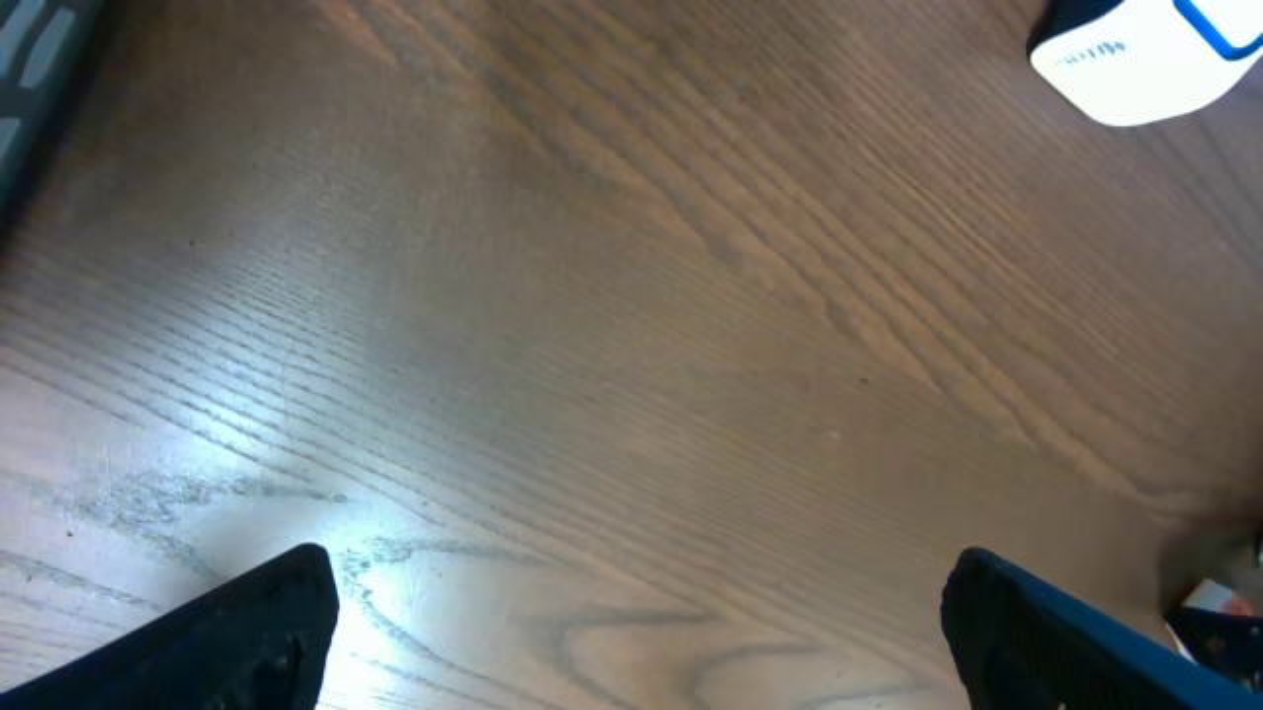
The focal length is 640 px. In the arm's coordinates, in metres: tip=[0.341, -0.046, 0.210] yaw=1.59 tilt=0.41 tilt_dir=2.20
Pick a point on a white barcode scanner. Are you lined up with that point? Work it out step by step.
White barcode scanner: at (1141, 58)
Where the gripper would land: (474, 329)
Gap right in the picture ≈ 0.327 m
Gap up in the picture ≈ 0.134 m
Picture right, in the arm's axes = (cos(yaw), sin(yaw)) = (cos(1.59), sin(1.59)) = (-0.019, 1.000)
Picture up, in the arm's axes = (-sin(yaw), cos(yaw)) = (-1.000, -0.019)
Move = gap right × picture right + gap up × picture up = 0.327 × (-0.019, 1.000) + 0.134 × (-1.000, -0.019) = (-0.140, 0.324) m
Target = tip + move = (0.341, -0.046) + (-0.140, 0.324) = (0.201, 0.278) m
Length of the move = √((-0.140)² + 0.324²) = 0.353 m
Lined up (within 0.02 m)? 0.353 ≥ 0.02, so no
